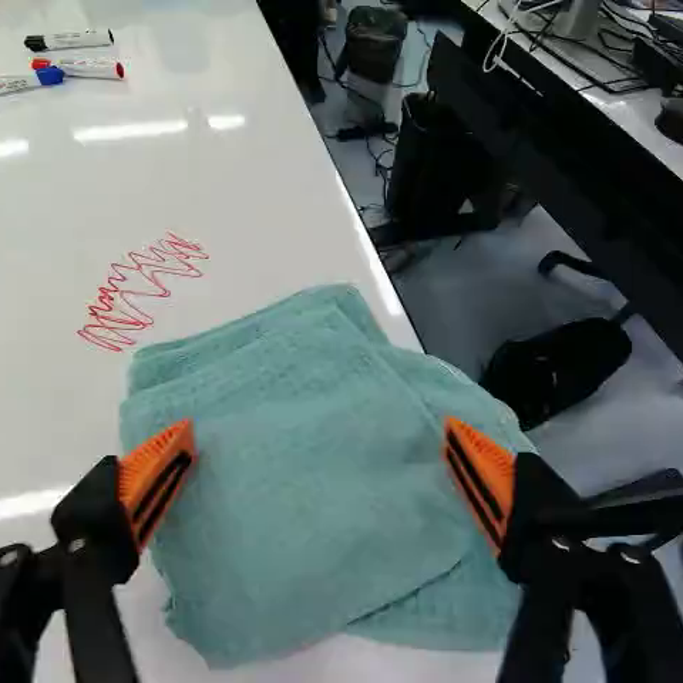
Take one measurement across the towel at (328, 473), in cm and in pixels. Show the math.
True span ~ 20.0 cm
Opposite edges: (317, 286), (339, 633)
Span in pixels = sqrt((339 - 317)**2 + (633 - 286)**2) = 348 px
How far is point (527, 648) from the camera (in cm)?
8.0
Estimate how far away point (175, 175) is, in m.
0.332
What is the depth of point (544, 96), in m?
0.507
